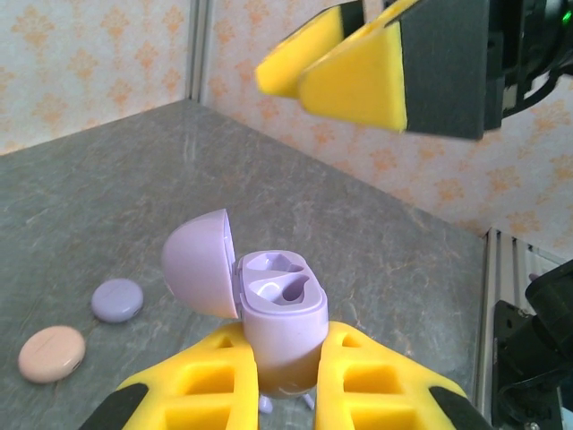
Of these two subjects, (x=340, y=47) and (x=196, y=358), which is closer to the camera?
(x=196, y=358)

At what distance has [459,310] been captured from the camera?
1.604ft

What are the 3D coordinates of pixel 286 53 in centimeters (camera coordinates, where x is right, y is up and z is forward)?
(0.2, 9.2, 19.8)

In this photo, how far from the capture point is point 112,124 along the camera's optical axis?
0.659 m

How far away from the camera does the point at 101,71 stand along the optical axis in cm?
63.3

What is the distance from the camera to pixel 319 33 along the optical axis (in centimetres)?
19.8

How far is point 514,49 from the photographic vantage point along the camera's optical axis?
0.127 metres

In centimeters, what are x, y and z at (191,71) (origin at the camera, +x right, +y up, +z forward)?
(-21.3, 33.8, 82.0)

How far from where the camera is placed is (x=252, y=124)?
0.843 meters

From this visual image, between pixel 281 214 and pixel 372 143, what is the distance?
0.281 m

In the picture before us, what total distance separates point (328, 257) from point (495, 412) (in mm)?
260

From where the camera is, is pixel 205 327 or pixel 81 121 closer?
pixel 205 327

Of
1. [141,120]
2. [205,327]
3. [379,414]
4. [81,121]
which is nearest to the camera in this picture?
[379,414]

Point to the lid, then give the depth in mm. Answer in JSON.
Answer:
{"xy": [200, 269], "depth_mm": 76}

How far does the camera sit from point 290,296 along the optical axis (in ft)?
0.286

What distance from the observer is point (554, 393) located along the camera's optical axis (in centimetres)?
40.4

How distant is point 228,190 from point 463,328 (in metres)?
0.398

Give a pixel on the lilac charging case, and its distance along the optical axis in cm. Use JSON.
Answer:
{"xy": [282, 309], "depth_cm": 7.5}

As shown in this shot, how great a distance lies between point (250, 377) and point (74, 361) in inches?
12.48
